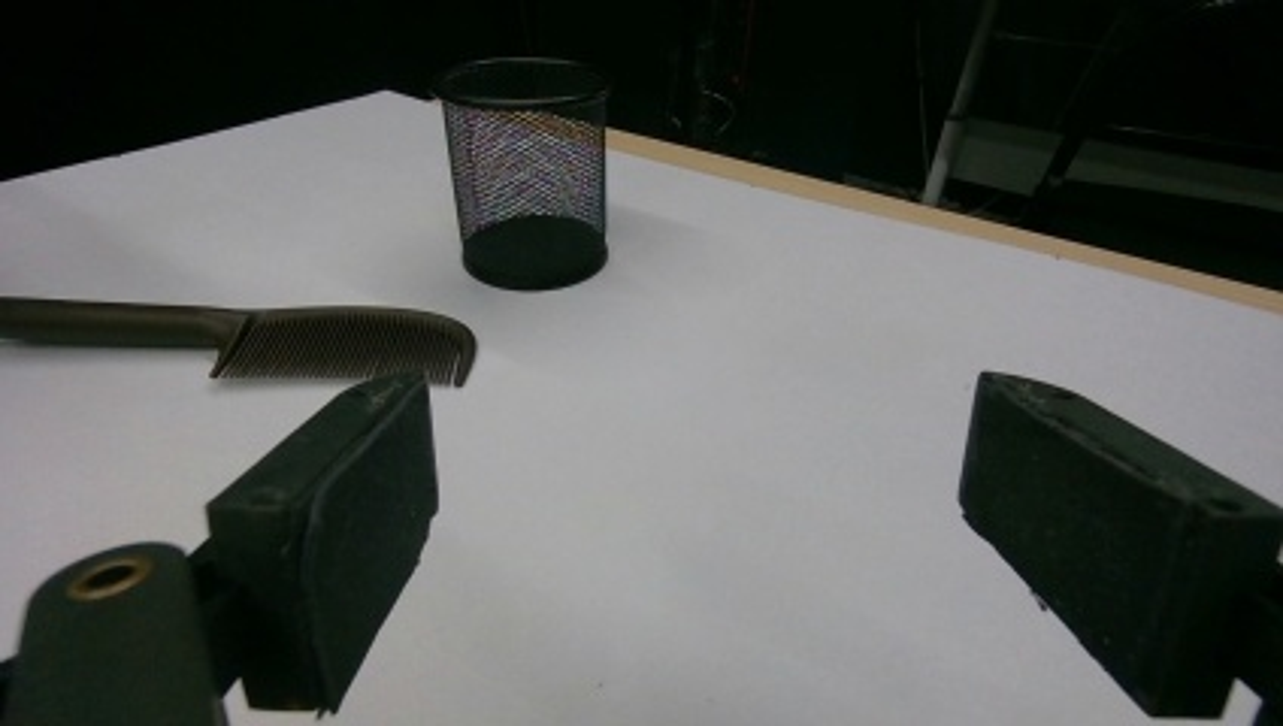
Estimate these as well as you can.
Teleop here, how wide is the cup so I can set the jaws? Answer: 75 mm
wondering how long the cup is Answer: 127 mm
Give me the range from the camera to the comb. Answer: 293 mm
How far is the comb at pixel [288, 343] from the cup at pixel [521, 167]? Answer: 132 mm
